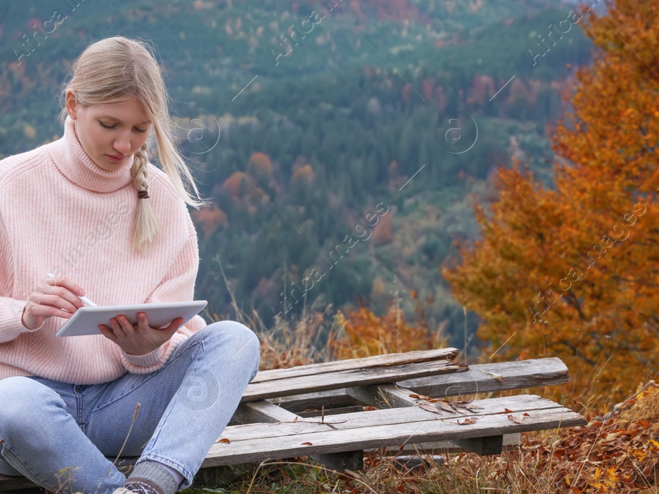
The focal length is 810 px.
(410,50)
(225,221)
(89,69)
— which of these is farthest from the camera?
(410,50)

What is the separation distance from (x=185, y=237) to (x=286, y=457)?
88 cm

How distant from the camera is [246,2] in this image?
204 ft

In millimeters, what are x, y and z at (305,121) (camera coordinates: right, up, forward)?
(-1258, 6603, 42869)

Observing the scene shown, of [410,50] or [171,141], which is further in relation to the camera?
[410,50]

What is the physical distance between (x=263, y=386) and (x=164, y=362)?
2.82 ft

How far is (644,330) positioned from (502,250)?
269cm

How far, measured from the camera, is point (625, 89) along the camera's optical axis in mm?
13970

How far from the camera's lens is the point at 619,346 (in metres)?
12.9

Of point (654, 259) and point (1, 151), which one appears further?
point (1, 151)

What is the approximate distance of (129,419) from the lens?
2.64 meters

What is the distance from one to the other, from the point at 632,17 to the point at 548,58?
87.1 ft

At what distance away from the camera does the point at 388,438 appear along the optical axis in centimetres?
289

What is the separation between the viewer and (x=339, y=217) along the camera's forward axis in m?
35.2

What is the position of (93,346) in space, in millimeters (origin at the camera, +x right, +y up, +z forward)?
(-785, -329, 2690)

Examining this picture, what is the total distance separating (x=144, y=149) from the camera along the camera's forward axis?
2.96m

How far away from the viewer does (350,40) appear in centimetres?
5987

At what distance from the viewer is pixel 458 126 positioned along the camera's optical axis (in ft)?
113

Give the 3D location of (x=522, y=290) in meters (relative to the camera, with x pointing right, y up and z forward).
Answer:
(3.38, -0.77, 14.26)

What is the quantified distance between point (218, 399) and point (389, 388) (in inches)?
50.9

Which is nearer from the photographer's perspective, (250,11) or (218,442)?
(218,442)

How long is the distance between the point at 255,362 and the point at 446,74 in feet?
138

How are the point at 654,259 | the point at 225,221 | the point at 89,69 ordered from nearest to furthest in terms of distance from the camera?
the point at 89,69
the point at 654,259
the point at 225,221
